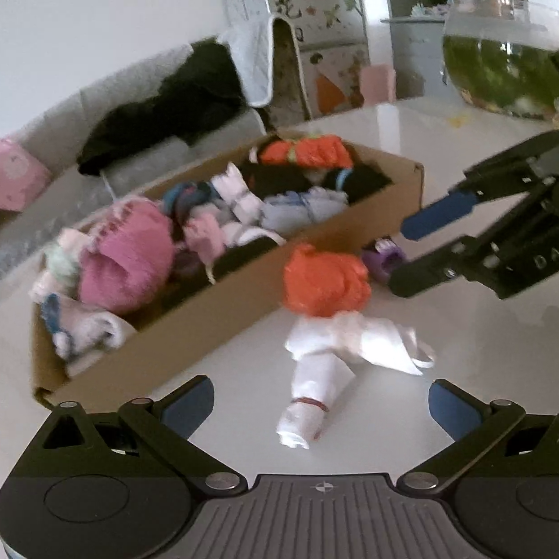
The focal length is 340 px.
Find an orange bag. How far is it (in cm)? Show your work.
Location: (325, 284)
Endpoints: (284, 273), (370, 295)
Apparent size = √((370 - 284)² + (295 - 273)²) = 89 px
Actual size ≈ 5.3 cm
Depth = focal length · actual size / apparent size = 340 · 5.3 / 89 = 20.2 cm
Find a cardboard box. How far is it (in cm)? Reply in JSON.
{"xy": [166, 345], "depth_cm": 18.5}
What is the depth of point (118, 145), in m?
0.888
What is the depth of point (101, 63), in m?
1.021
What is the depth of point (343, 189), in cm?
27.9
